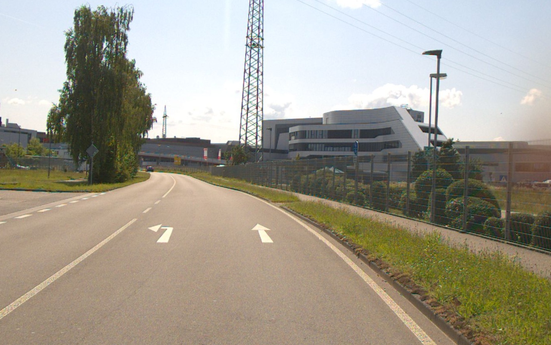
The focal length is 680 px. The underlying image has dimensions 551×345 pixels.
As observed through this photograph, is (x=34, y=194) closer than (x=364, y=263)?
No

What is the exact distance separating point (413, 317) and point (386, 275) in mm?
2702

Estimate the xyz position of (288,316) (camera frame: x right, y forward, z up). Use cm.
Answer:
(13, 709, -144)

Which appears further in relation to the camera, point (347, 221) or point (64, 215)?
point (64, 215)

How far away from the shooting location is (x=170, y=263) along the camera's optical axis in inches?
430

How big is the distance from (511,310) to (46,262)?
24.2 feet

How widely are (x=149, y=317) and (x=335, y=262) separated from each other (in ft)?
16.1

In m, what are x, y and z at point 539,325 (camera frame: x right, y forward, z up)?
(2.32, 5.99, -1.28)

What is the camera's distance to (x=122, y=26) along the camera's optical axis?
2219 inches

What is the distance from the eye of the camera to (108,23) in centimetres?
5663

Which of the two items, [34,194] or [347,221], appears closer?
[347,221]

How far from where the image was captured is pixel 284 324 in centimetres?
674

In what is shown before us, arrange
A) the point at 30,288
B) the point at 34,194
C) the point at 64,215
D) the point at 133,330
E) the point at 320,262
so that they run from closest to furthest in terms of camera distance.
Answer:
the point at 133,330, the point at 30,288, the point at 320,262, the point at 64,215, the point at 34,194

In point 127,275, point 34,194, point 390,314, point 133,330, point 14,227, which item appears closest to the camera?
point 133,330

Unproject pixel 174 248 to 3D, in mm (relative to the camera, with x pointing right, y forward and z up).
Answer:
(-1966, 13059, -1401)

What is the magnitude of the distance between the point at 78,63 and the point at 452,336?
53.0 metres

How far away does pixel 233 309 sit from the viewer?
7446 millimetres

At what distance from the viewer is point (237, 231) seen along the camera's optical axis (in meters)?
16.9

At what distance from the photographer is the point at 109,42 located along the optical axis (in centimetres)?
5533

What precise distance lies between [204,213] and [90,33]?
36.0m

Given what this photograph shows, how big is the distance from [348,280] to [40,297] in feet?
13.4

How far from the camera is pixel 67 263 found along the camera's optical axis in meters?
10.7

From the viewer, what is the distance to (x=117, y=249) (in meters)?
12.8
